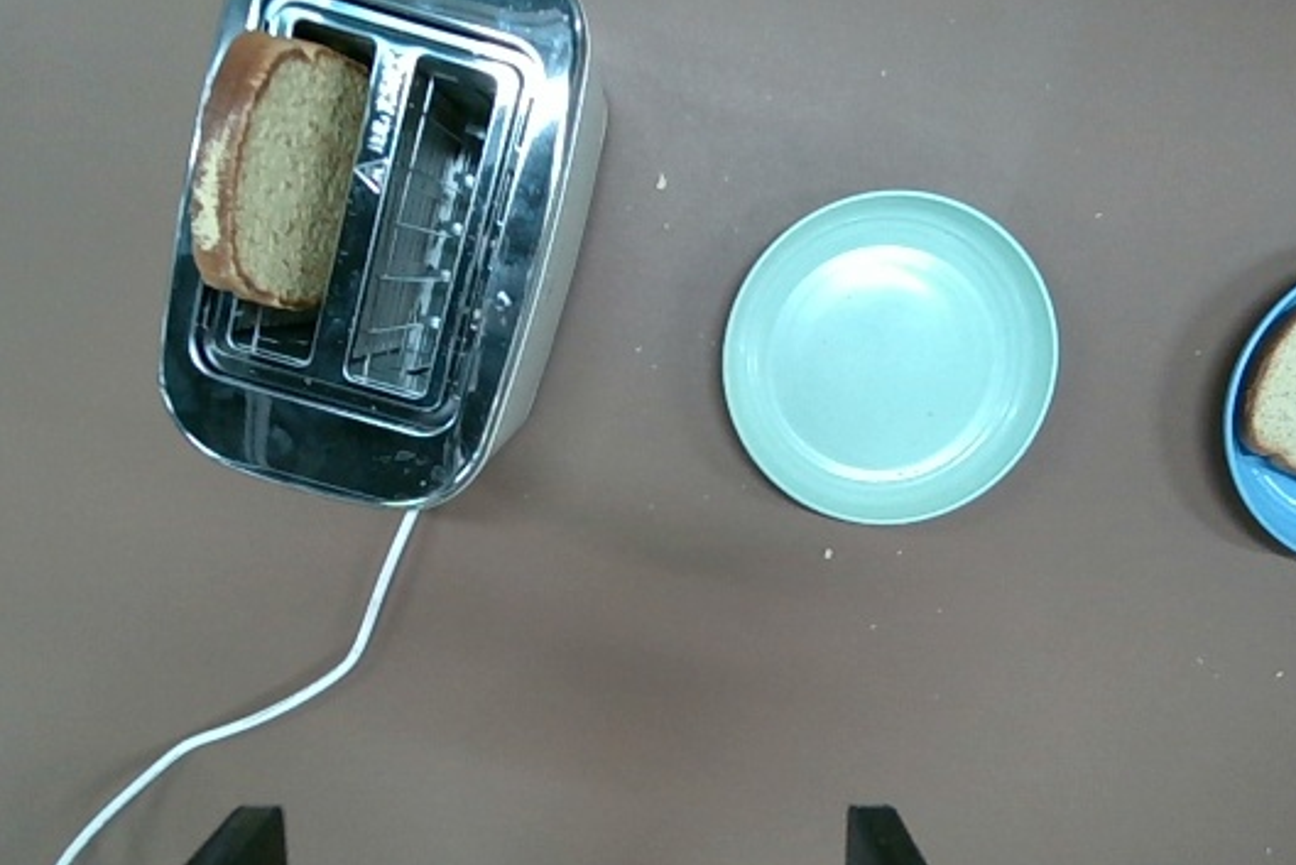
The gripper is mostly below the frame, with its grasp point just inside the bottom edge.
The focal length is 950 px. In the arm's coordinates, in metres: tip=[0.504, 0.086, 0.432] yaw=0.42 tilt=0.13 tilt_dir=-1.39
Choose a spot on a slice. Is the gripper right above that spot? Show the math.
Slice: at (287, 99)
Spot straight below the gripper: (636, 415)
Offset right in the image ≈ -0.127 m
Offset up in the image ≈ 0.161 m
Image right, in the arm's axes = (cos(yaw), sin(yaw)) = (cos(0.42), sin(0.42)) = (0.913, 0.408)
Image up, in the arm's axes = (-sin(yaw), cos(yaw)) = (-0.408, 0.913)
Move = offset right × image right + offset up × image up = -0.127 × (0.913, 0.408) + 0.161 × (-0.408, 0.913) = (-0.182, 0.095) m
Target = tip + move = (0.504, 0.086) + (-0.182, 0.095) = (0.322, 0.181) m
Distance to move = √((-0.182)² + 0.095²) = 0.205 m
Lined up (within 0.02 m)? 0.205 ≥ 0.02, so no
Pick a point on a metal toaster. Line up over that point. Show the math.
Metal toaster: at (380, 395)
Spot straight below the gripper: (636, 415)
Offset right in the image ≈ -0.107 m
Offset up in the image ≈ 0.040 m
Image right, in the arm's axes = (cos(yaw), sin(yaw)) = (cos(0.42), sin(0.42)) = (0.913, 0.408)
Image up, in the arm's axes = (-sin(yaw), cos(yaw)) = (-0.408, 0.913)
Move = offset right × image right + offset up × image up = -0.107 × (0.913, 0.408) + 0.040 × (-0.408, 0.913) = (-0.114, -0.007) m
Target = tip + move = (0.504, 0.086) + (-0.114, -0.007) = (0.390, 0.079) m
Distance to move = √((-0.114)² + (-0.007)²) = 0.114 m
Lined up before the move (within 0.02 m)? 0.114 ≥ 0.02, so no
